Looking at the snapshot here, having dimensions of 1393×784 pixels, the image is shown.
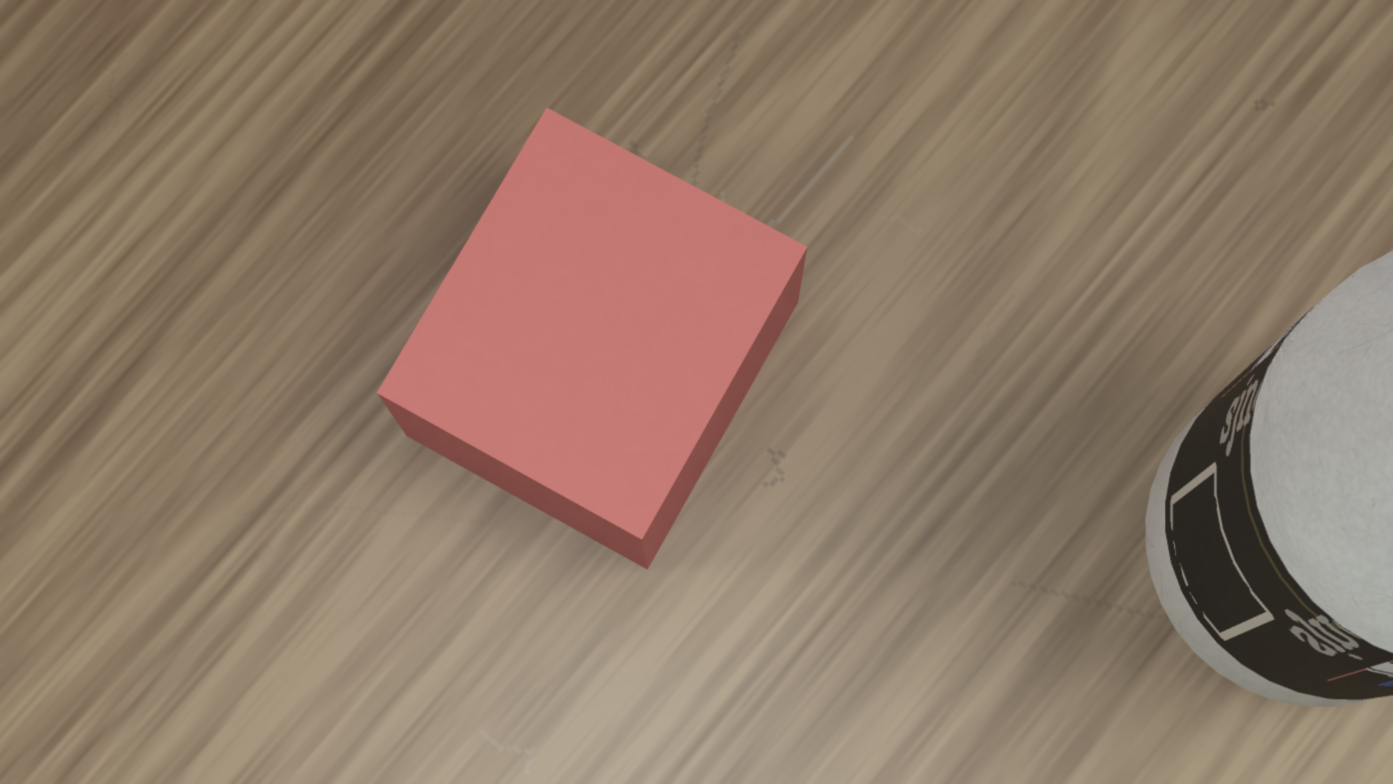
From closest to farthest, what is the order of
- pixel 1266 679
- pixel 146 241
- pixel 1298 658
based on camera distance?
pixel 1298 658
pixel 1266 679
pixel 146 241

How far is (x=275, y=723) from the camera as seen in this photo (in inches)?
12.90

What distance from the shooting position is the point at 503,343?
0.307 metres

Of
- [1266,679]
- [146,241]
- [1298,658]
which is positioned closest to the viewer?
[1298,658]

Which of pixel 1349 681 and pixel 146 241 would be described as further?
pixel 146 241

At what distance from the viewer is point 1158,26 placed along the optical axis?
348 millimetres

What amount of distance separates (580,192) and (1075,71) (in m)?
0.083

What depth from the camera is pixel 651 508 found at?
0.302 meters

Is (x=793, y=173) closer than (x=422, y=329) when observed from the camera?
No

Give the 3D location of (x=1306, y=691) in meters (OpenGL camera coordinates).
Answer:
(0.081, -0.040, -0.311)

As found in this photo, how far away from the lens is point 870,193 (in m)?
0.343

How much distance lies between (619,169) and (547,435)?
37 mm

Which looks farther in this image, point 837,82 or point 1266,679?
point 837,82

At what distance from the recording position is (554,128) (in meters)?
0.312

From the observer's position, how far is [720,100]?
346mm

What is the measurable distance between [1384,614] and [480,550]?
13.2cm

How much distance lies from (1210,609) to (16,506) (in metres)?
0.167

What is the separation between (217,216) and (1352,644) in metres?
0.172

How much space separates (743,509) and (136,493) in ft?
0.285

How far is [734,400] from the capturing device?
0.324 meters

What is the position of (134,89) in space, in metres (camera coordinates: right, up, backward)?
(-0.083, 0.045, -0.346)

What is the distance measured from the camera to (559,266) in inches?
12.15

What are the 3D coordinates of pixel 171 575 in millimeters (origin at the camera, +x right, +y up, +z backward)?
(-75, -26, -332)
